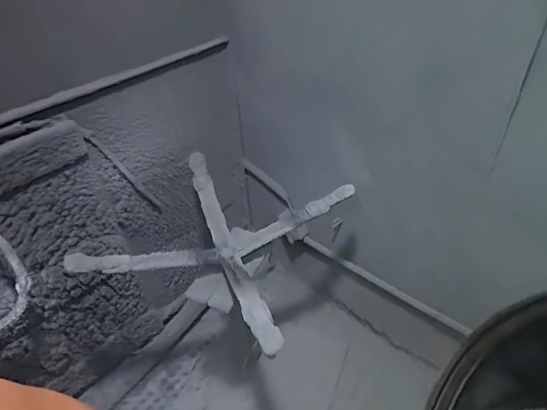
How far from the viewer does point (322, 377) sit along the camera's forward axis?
4.958 ft

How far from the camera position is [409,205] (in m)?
1.28

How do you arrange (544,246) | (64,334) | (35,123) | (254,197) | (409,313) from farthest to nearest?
1. (254,197)
2. (409,313)
3. (64,334)
4. (544,246)
5. (35,123)

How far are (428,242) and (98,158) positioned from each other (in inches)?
41.58

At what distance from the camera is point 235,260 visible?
1.03 meters

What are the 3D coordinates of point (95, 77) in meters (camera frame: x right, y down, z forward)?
(-0.468, -0.336, 1.021)

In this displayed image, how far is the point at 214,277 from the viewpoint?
40.55 inches

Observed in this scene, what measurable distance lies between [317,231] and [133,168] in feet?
2.33

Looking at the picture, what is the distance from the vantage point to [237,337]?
156.8cm

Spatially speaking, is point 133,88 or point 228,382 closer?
point 133,88

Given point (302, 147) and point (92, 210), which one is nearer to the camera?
point (92, 210)

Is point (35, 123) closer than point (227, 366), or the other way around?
point (35, 123)

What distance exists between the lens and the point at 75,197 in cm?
107.8

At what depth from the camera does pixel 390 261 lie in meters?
1.39

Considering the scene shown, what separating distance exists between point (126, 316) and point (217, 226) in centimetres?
62.6

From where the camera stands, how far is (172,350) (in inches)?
63.08

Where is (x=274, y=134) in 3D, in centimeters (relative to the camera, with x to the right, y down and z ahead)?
(0.4, -26.8, 147.0)

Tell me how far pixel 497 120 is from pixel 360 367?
100.1 cm

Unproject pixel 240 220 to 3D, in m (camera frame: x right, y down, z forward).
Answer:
(-0.152, 0.071, 1.814)

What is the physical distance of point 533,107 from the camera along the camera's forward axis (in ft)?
3.15

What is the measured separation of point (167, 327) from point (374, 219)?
3.194 ft

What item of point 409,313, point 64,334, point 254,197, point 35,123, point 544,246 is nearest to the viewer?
point 35,123

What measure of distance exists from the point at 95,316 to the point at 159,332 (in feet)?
1.18
